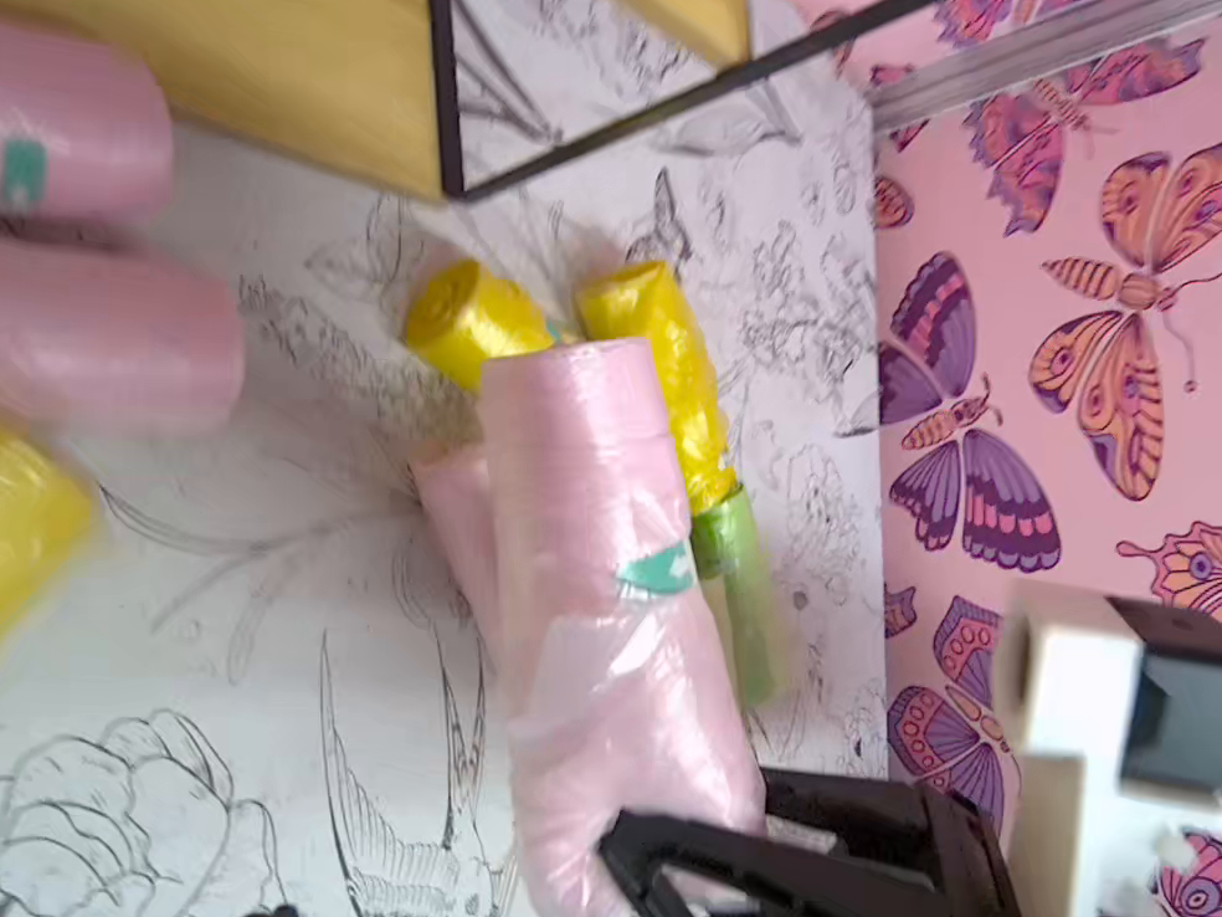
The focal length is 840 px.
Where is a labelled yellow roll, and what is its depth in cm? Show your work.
Position in the image: (633, 303)
Opposite edges: (613, 274), (737, 487)
Apparent size = sqrt((737 - 613)^2 + (487 - 274)^2) = 246 px
Real size ≈ 14.1 cm
Depth = focal length * real size / apparent size = 840 * 14.1 / 246 = 48.1 cm
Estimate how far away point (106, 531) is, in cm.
28.0
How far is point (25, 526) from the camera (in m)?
0.222
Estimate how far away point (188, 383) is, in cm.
26.7
